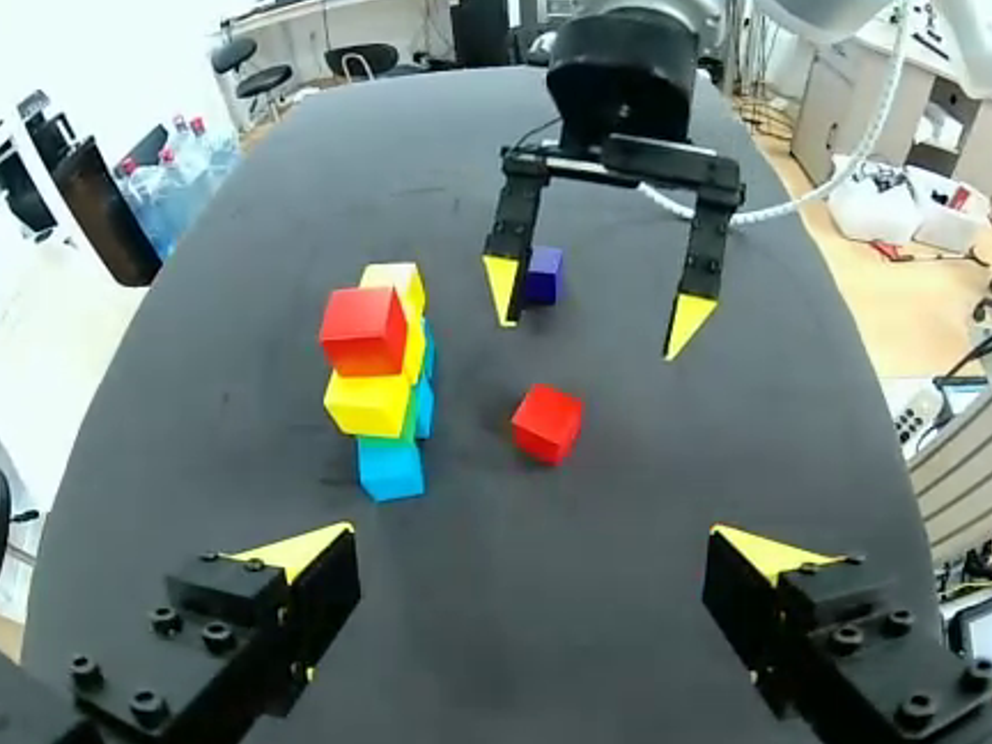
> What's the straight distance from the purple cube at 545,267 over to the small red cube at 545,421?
Around 0.122 metres
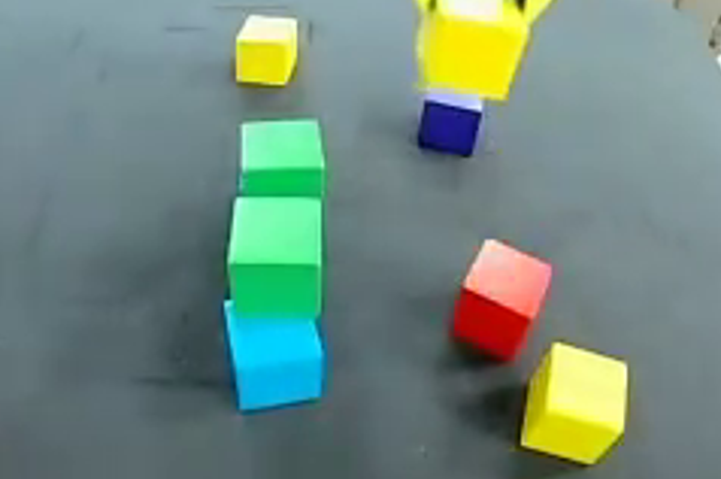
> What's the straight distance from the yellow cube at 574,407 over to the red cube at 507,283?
Around 0.056 metres
